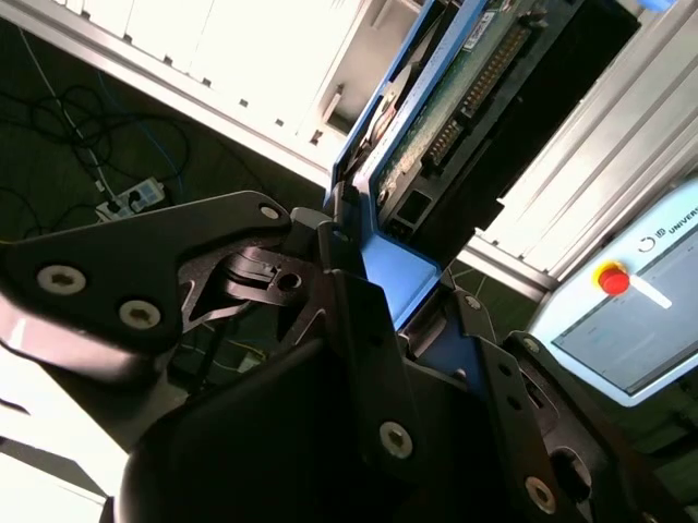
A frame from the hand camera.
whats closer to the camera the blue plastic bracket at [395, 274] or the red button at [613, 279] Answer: the blue plastic bracket
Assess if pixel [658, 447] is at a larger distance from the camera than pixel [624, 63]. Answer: yes
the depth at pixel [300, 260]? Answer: 0.111 metres
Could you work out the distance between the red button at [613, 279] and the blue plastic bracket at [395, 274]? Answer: 0.436 metres
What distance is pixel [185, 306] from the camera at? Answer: 0.093 metres
